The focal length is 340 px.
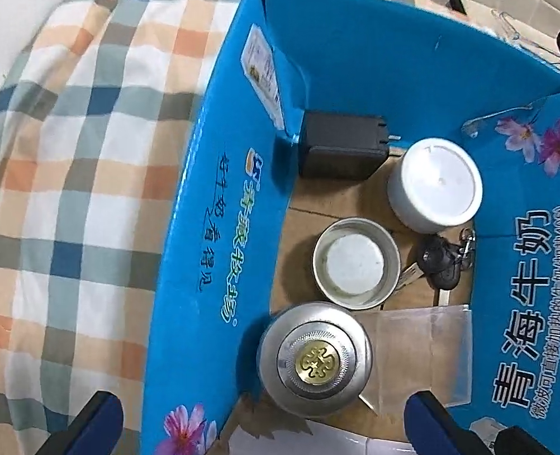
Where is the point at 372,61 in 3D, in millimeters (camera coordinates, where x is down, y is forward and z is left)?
(-122, 222, -66)

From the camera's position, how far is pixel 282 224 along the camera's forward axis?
0.26 m

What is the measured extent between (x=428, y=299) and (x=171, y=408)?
0.669ft

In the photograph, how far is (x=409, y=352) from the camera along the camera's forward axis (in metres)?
0.24

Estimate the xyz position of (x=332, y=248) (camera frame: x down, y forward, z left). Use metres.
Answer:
(0.014, 0.235, -0.036)

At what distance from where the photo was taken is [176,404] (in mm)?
145

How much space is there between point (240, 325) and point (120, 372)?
11.4cm

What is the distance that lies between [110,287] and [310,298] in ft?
0.51

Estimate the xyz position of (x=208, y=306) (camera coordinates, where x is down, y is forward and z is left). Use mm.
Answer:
(40, 172, 37)

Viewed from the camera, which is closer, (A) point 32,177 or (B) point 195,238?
(B) point 195,238

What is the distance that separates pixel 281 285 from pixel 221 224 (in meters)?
0.09

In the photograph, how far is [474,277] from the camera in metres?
0.25

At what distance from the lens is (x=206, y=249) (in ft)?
0.55

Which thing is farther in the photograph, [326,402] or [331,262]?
[331,262]

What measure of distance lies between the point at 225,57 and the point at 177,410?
18.4 cm

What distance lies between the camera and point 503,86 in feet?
0.68

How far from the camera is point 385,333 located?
24.2 cm

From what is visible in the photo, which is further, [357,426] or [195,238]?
[357,426]

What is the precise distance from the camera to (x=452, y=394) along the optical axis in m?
0.23

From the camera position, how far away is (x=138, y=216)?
10.05 inches

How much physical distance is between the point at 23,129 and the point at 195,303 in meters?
0.24
